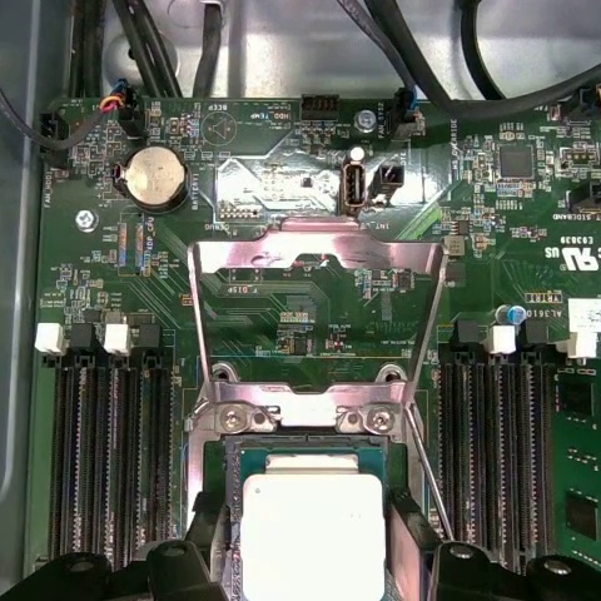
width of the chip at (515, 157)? about 11 mm
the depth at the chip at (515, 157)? about 169 mm
